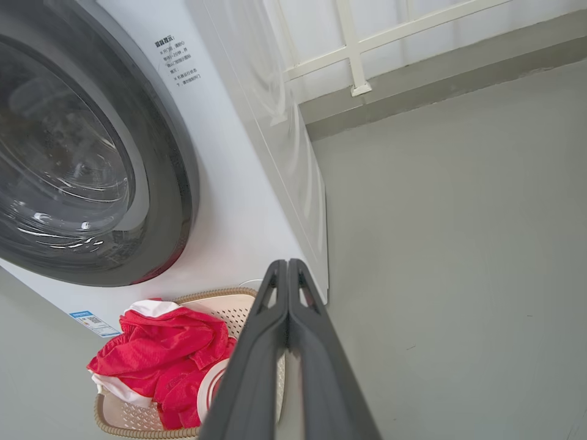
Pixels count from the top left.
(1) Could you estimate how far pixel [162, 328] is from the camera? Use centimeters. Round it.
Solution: 51 cm from the camera.
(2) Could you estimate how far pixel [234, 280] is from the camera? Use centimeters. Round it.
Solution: 54 cm from the camera.
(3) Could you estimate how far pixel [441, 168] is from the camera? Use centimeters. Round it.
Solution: 78 cm from the camera.
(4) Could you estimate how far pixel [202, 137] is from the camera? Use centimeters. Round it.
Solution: 36 cm from the camera.
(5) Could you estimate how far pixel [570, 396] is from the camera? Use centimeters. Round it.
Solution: 37 cm from the camera.
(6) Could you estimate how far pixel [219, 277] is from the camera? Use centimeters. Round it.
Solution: 54 cm from the camera.
